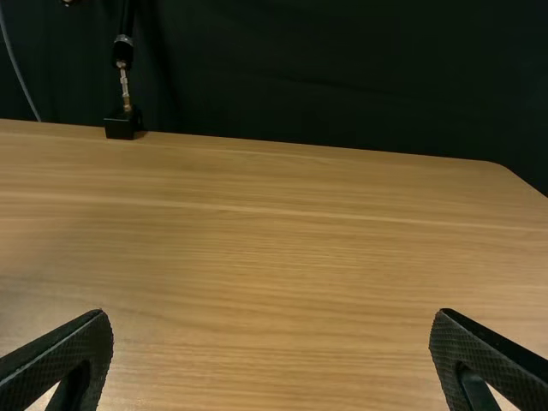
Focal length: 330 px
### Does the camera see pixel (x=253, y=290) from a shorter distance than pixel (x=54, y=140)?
yes

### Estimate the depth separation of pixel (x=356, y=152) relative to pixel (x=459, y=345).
approximately 52.6 cm

